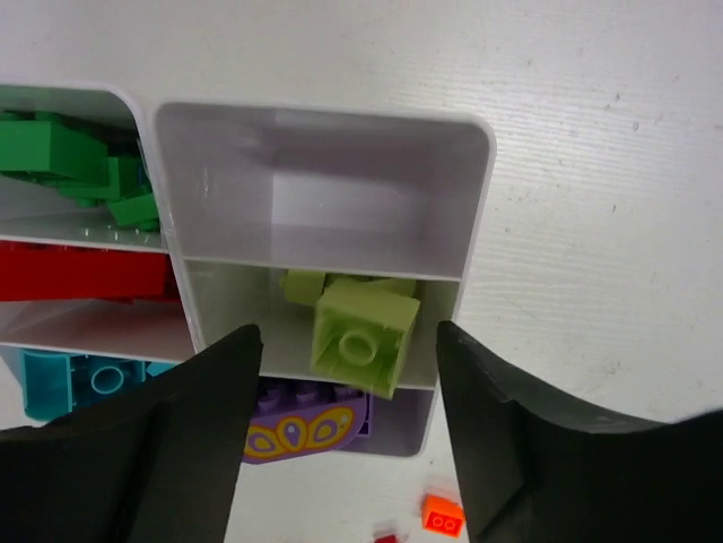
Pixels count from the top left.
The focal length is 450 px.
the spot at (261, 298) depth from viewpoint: 238 millimeters
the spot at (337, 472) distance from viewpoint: 292 millimeters
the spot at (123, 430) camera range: 67 millimeters
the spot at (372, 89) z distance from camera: 242 millimeters
